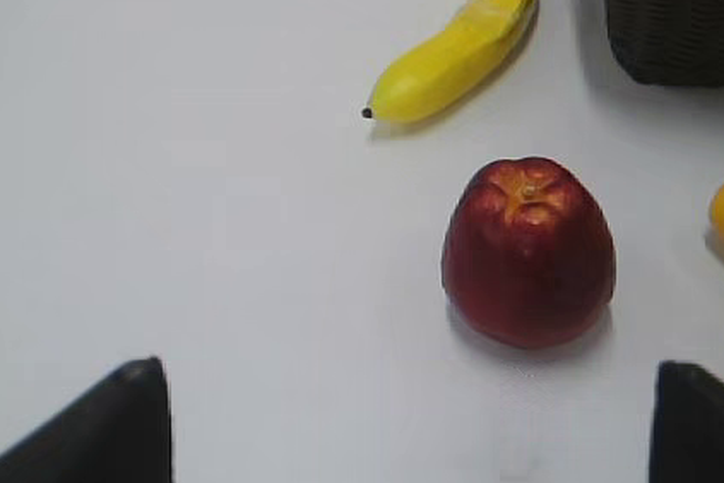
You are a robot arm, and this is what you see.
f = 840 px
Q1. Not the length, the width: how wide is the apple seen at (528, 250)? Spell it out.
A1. Seven centimetres.

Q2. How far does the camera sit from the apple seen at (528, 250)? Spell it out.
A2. Thirty-one centimetres.

